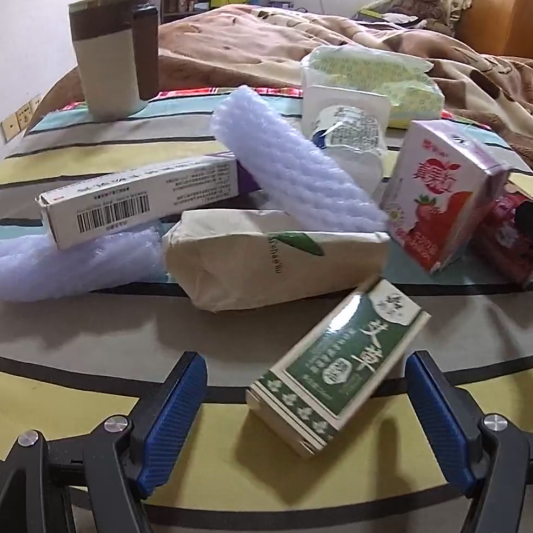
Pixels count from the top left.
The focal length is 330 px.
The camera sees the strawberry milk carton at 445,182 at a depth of 150 mm.
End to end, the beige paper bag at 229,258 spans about 90 mm.
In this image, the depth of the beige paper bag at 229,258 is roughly 123 mm.
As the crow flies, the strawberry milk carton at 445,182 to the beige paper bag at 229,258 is 107 mm.
